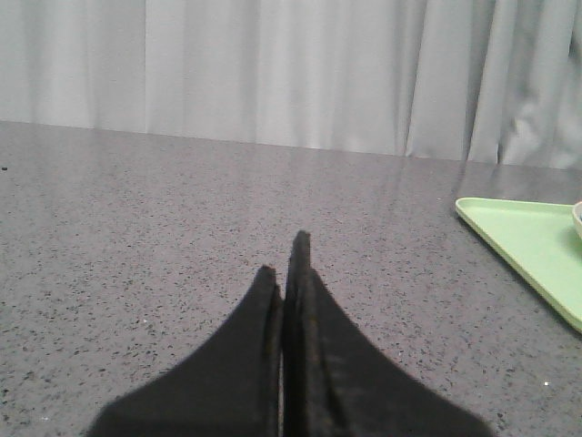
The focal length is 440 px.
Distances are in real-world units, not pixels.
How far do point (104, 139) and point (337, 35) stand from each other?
40.4 centimetres

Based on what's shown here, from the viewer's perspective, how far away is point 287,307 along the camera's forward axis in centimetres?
11.8

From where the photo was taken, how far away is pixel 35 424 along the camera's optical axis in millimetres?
196

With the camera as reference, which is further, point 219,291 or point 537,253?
point 537,253

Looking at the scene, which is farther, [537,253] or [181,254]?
[537,253]

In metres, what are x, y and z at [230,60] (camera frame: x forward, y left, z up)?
(0.726, 0.099, 0.223)

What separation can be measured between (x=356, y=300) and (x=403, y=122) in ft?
1.710

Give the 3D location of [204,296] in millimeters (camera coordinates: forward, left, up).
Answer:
(303, 60, -67)

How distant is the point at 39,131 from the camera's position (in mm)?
711

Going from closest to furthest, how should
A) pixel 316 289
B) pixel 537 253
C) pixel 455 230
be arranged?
pixel 316 289, pixel 537 253, pixel 455 230

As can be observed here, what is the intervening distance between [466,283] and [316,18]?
0.513 metres

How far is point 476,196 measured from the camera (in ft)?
1.917

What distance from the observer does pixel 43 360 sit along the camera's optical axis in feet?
0.767

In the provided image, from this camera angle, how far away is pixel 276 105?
0.755 metres

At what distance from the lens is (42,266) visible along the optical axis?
0.323m

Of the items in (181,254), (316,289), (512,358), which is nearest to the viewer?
(316,289)

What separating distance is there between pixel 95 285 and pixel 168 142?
43.8cm

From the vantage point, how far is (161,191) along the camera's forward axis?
49.4cm

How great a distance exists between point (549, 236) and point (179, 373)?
1.576 feet

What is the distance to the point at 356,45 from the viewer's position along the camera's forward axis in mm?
728

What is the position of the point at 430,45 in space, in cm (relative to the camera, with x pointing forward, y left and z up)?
(72.1, -22.3, 24.6)

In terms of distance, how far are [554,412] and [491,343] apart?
2.19 inches

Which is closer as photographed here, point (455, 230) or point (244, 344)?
point (244, 344)
